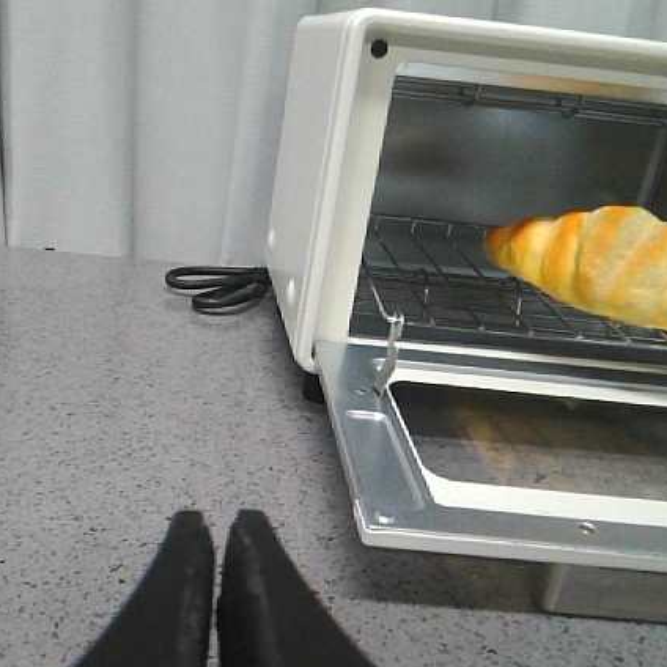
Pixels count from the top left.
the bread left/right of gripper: right
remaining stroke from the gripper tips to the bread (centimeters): 26.6
